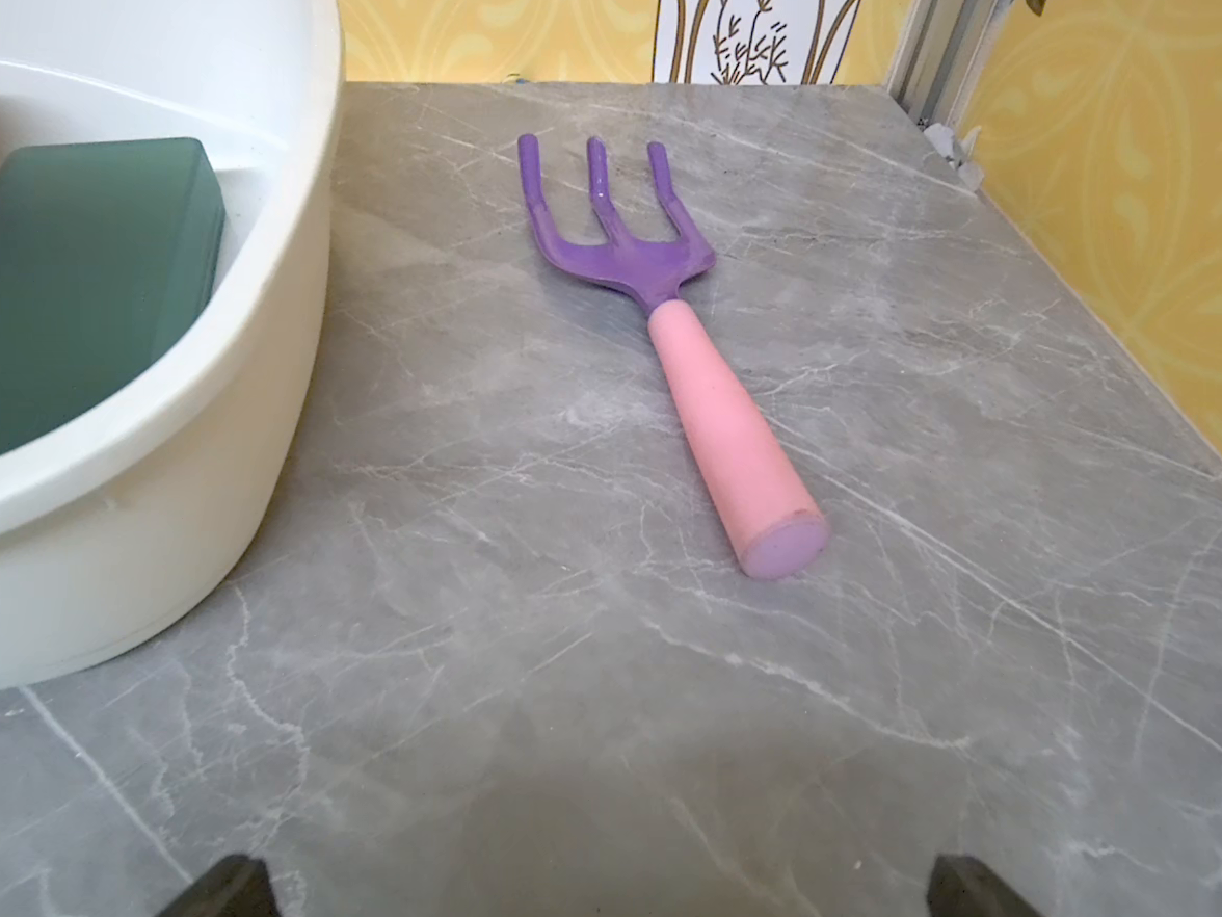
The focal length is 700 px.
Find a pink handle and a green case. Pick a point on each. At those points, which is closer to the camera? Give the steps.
Pink handle: at (770, 518), depth ≈ 19.1 cm
Green case: at (71, 288), depth ≈ 21.7 cm
Compare the depths: 19.1 < 21.7
Answer: pink handle
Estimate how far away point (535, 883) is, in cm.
15.5
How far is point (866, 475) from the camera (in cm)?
23.5
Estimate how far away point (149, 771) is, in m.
0.162
